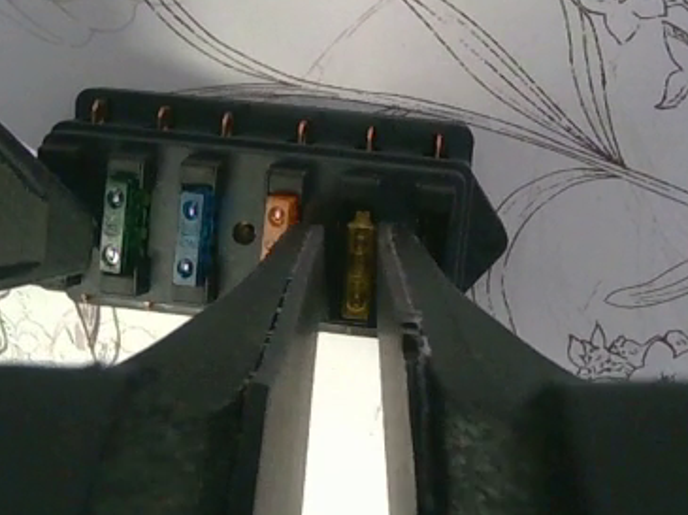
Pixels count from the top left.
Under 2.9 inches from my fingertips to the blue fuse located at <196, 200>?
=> Yep
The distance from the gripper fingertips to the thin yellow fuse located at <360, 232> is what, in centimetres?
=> About 0.7 centimetres.
